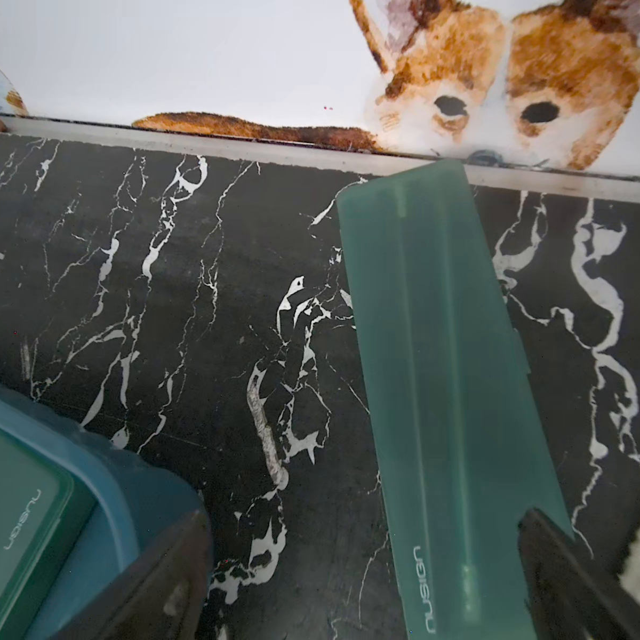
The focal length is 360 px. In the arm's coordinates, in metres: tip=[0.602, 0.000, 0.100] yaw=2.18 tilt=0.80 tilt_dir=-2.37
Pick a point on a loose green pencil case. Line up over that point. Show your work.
Loose green pencil case: pixel (442, 360)
Spot straight below the gripper: (387, 501)
Gap right in the image ≈ 0.025 m
Gap up in the image ≈ 0.053 m
Image right, in the arm's axes = (cos(yaw), sin(yaw)) = (cos(2.18), sin(2.18)) = (-0.572, 0.820)
Image up, in the arm's axes = (-sin(yaw), cos(yaw)) = (-0.820, -0.572)
Move = gap right × image right + gap up × image up = 0.025 × (-0.572, 0.820) + 0.053 × (-0.820, -0.572) = (-0.058, -0.010) m
Goal = tip + move = (0.602, 0.000) + (-0.058, -0.010) = (0.544, -0.010) m
Distance to move = √((-0.058)² + (-0.010)²) = 0.059 m
Lined up before moving (within 0.02 m)? 0.059 ≥ 0.02, so no
